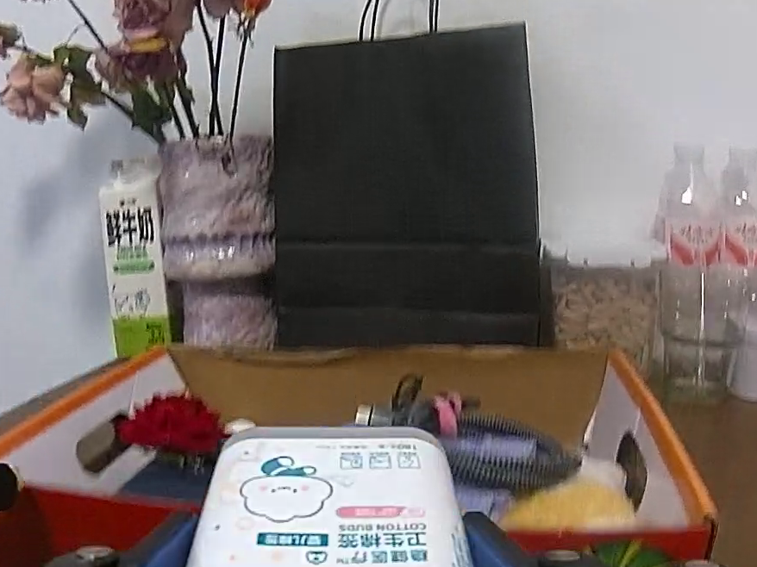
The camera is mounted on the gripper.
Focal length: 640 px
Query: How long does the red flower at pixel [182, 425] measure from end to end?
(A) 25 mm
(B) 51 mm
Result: B
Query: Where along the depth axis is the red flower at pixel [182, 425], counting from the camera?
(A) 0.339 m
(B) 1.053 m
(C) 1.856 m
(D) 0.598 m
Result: A
